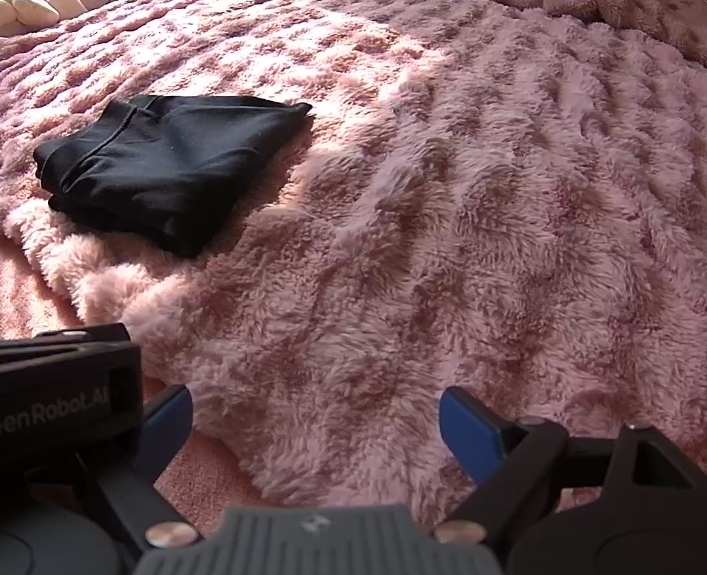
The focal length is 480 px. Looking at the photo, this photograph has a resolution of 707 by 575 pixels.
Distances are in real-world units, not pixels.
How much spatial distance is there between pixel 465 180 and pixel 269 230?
16.7 cm

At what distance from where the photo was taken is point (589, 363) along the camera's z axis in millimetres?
259

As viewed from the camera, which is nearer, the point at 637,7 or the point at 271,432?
the point at 271,432

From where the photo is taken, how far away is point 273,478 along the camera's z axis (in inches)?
10.03

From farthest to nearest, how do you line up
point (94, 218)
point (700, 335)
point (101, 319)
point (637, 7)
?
point (637, 7)
point (94, 218)
point (101, 319)
point (700, 335)

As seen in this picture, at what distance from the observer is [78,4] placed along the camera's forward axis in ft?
3.579

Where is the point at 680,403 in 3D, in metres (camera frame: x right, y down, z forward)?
(0.188, 0.067, 0.230)

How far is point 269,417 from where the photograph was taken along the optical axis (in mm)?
277

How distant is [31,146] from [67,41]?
0.620m

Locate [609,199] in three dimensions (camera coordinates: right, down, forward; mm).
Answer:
(218, -72, 373)

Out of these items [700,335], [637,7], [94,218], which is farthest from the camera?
[637,7]

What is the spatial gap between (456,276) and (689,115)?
1.381 feet

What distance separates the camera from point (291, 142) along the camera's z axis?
18.33 inches

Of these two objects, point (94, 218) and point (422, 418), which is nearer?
point (422, 418)

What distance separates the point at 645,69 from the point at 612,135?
0.263 metres

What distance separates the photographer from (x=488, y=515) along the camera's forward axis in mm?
65

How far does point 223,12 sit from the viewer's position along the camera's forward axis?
0.861 m

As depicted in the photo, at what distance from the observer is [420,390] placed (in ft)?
0.899

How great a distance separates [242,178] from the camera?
15.70 inches

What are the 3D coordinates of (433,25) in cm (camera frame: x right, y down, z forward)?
(13.6, -41.8, 70.8)

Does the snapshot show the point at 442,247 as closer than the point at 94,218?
Yes

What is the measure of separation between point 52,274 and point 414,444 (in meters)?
0.324

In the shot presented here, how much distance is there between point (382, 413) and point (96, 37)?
956 mm
